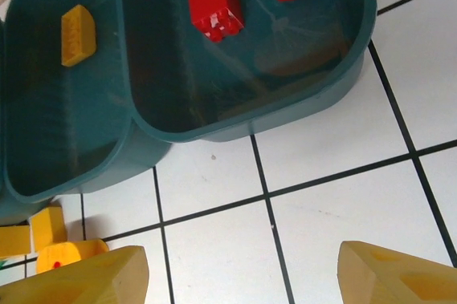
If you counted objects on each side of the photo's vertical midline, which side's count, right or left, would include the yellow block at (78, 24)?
left

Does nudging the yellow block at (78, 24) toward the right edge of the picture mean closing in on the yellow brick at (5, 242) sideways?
no

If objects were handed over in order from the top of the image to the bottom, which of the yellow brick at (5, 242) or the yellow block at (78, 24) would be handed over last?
the yellow brick

